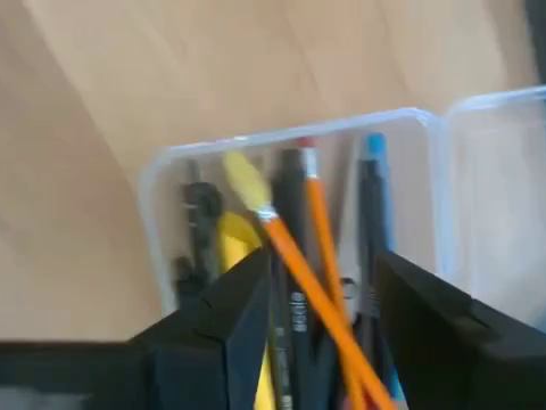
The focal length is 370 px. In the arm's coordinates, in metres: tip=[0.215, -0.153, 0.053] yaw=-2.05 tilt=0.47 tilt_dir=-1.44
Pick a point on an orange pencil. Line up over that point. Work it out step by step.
Orange pencil: at (321, 219)
Where the gripper would land: (261, 235)
Offset right in the picture ≈ 0.023 m
Offset up in the picture ≈ 0.008 m
Picture right, in the arm's axes = (cos(yaw), sin(yaw)) = (cos(-2.05), sin(-2.05)) = (-0.461, -0.887)
Picture up, in the arm's axes = (-sin(yaw), cos(yaw)) = (0.887, -0.461)
Move = offset right × picture right + offset up × picture up = 0.023 × (-0.461, -0.887) + 0.008 × (0.887, -0.461) = (-0.004, -0.024) m
Goal = tip + move = (0.215, -0.153) + (-0.004, -0.024) = (0.211, -0.177) m
Length of the move = √((-0.004)² + (-0.024)²) = 0.024 m
Lined up before the move (within 0.02 m)? 0.024 ≥ 0.02, so no
